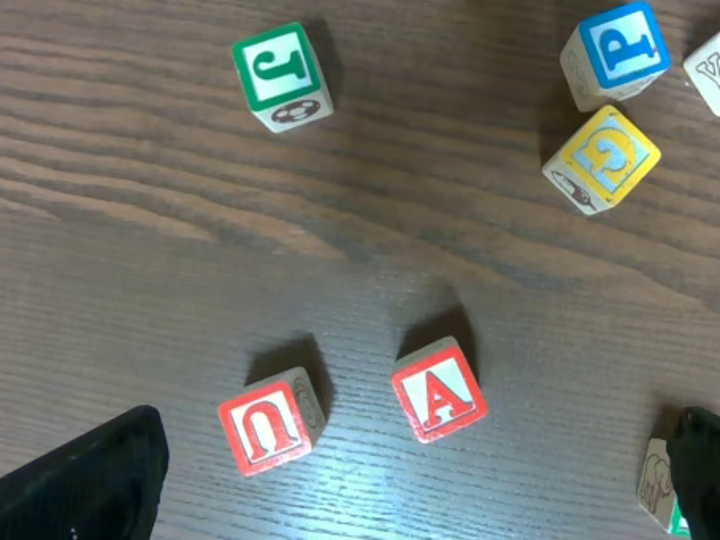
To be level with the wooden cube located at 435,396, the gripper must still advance 0.08 metres.
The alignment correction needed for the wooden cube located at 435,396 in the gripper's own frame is 0.01 metres to the right and 0.06 metres down.
